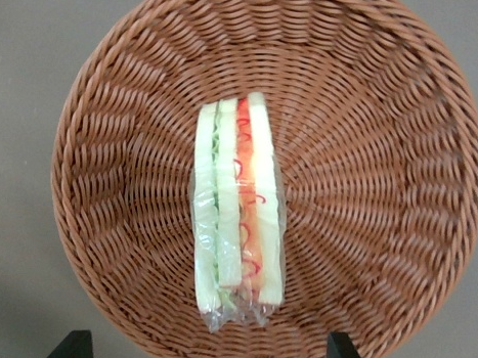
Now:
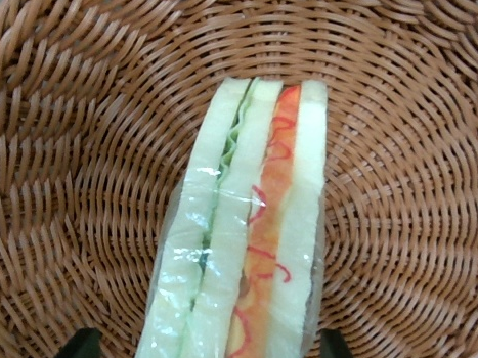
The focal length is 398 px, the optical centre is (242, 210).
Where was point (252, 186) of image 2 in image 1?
[233, 159]
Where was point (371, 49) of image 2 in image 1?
[284, 63]
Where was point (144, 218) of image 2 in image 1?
[175, 207]
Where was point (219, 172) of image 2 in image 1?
[213, 157]
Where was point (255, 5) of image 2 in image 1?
[208, 57]
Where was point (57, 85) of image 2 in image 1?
[103, 137]
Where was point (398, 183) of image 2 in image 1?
[328, 140]
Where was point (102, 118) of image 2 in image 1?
[132, 151]
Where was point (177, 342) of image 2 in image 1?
[214, 243]
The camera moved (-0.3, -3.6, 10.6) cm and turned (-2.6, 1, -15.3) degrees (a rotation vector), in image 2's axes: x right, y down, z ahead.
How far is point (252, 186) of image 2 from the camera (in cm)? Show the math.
Same point in image 1: (233, 159)
Lens distortion: small
Corrected for the turn = (233, 159) rotated by (2.6, -1, 15.3) degrees = (242, 139)
Parallax in y = 139 - 186 = -47 px
Pixels from centre = 139 - 210 = -71 px
Depth = (focal length * move down - pixels from centre * move ahead) / parallax = (398 * (-3.6) - (-71) * 10.6) / (-47) = (-1432.8 - (-752.6)) / (-47) = -680.2 / (-47) = 14.5 cm
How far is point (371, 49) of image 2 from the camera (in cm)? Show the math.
Same point in image 1: (284, 63)
Lens distortion: small
Corrected for the turn = (284, 63) rotated by (2.6, -1, 15.3) degrees = (318, 58)
Parallax in x = 318 - 371 = -53 px
Pixels from centre = 318 - 242 = 76 px
Depth = (focal length * move right - pixels from centre * move ahead) / parallax = (398 * (-0.3) - 76 * 10.6) / (-53) = (-119.4 - 805.6) / (-53) = -925 / (-53) = 17.5 cm
